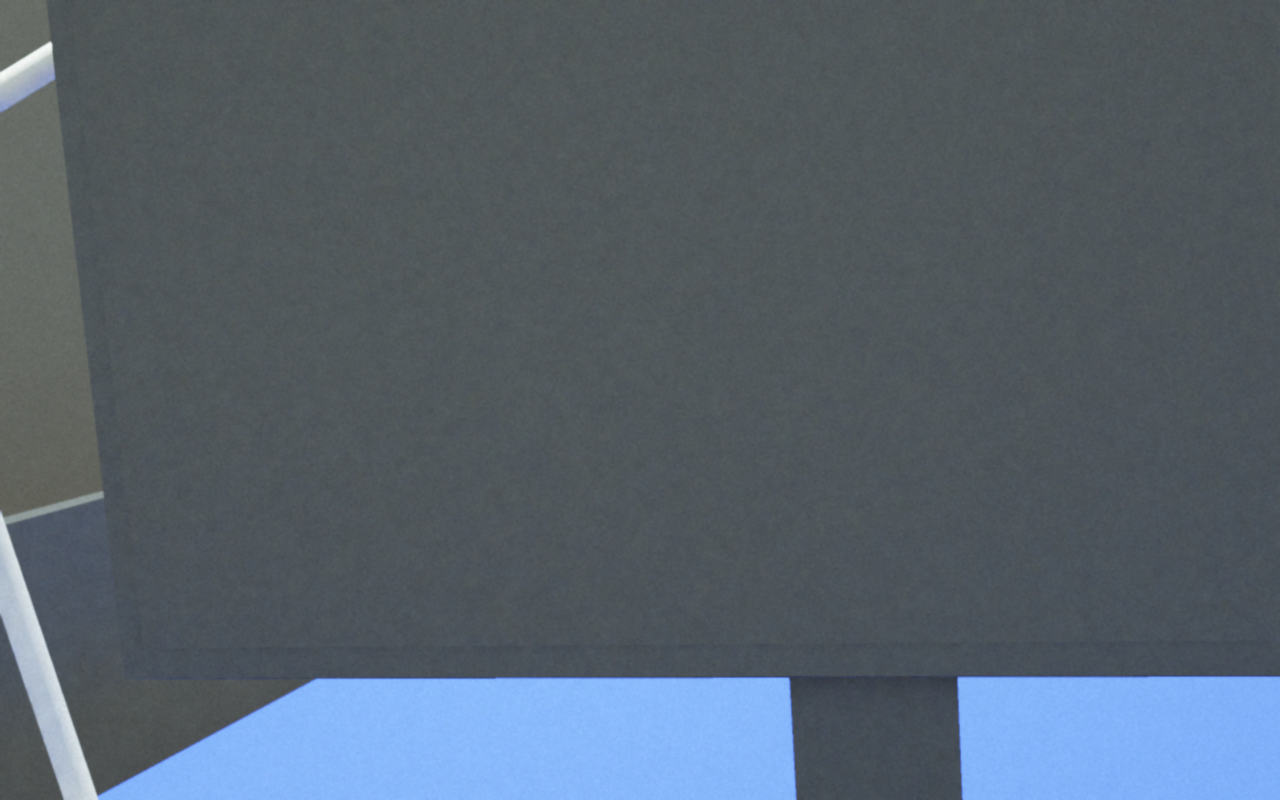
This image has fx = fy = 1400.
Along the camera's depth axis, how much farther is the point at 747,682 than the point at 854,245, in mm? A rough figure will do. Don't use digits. four hundred fourteen millimetres
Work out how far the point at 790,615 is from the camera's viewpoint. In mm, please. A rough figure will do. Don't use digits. four hundred fifty-three millimetres
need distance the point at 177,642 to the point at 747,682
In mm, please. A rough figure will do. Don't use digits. four hundred twenty-seven millimetres
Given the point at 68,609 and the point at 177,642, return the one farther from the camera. the point at 68,609
